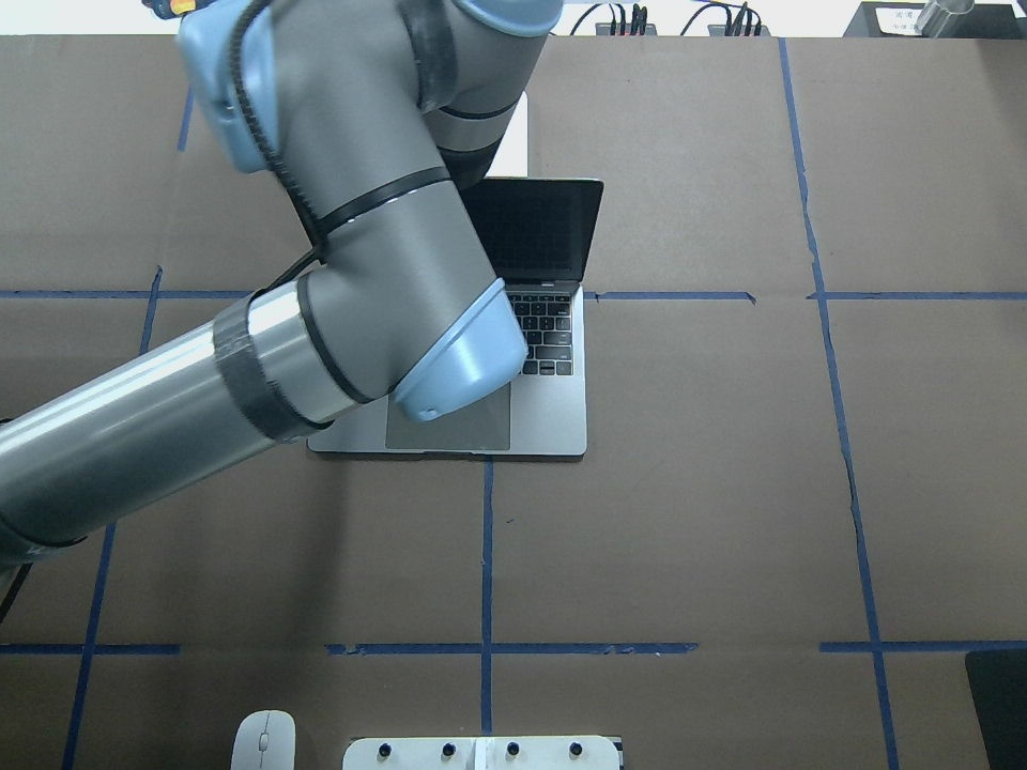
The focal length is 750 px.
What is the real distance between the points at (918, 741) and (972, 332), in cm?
46.6
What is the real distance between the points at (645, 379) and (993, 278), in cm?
45.1
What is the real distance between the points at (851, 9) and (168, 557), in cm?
125.5
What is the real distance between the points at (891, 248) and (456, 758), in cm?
77.3
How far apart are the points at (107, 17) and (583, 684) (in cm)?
122.1
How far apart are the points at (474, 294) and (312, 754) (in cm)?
56.0
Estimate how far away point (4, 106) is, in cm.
98.5
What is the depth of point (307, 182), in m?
0.347
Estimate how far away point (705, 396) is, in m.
0.856
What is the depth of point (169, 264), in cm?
90.5
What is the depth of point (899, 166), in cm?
97.1
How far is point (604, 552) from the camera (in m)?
0.792
